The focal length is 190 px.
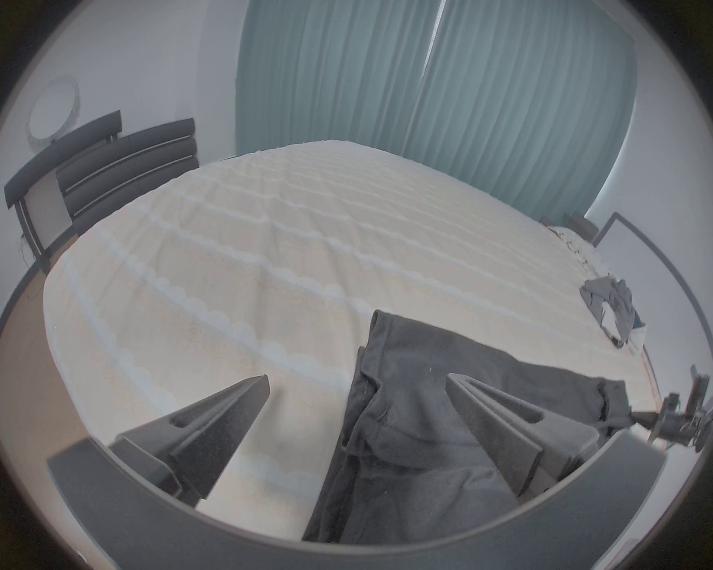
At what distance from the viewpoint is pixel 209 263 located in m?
0.181

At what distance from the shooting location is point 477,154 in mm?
1101

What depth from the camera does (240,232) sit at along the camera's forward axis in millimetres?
228

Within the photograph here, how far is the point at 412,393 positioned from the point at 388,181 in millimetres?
540

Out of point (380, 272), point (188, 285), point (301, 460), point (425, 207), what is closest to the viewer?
point (301, 460)

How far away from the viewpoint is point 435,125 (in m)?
1.079

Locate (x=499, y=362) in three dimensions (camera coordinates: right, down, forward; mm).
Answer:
(149, 79, 162)

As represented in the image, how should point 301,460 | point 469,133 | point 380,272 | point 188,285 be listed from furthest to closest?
point 469,133 > point 380,272 > point 188,285 > point 301,460

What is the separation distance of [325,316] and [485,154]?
5.468 ft

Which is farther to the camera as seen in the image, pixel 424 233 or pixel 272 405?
pixel 424 233

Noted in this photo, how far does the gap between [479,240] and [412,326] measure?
33.3 cm

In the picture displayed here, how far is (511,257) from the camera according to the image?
36.7 centimetres

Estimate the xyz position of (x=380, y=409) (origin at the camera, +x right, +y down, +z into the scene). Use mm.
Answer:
(18, 87, 120)

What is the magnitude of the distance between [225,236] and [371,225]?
216 millimetres

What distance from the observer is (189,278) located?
16.1 cm

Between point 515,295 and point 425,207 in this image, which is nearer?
point 515,295

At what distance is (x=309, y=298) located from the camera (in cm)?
18.2

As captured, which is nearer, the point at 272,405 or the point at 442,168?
the point at 272,405

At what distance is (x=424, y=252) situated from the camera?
286 millimetres

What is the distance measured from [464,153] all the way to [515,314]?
1470 mm

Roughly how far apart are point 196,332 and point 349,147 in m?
1.005

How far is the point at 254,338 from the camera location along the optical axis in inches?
5.55

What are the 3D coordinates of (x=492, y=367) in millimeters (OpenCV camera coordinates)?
(136, 81, 156)
